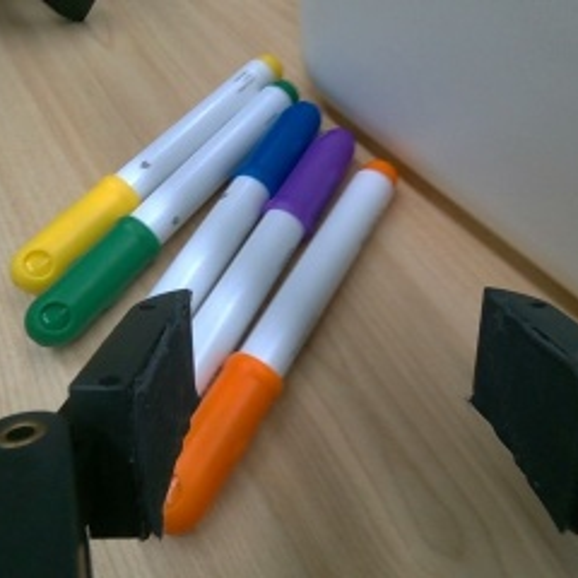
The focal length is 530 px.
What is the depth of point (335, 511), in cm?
13.6
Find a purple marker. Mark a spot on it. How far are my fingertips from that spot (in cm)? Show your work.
Where the fingertips would meet: pixel (331, 319), depth ~ 11.2 cm
Purple marker: pixel (225, 314), depth ~ 15.1 cm
Ahead = object depth - fingertip depth = 15.1 - 11.2 = 3.9 cm
Right of the fingertips ~ -2.8 cm
Down from the fingertips ~ 0.1 cm
Distance = sqrt(ahead**2 + right**2 + down**2) = sqrt(3.9**2 + (-2.8)**2 + 0.1**2) = 4.8 cm
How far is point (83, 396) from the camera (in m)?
0.068
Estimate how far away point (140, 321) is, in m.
0.086
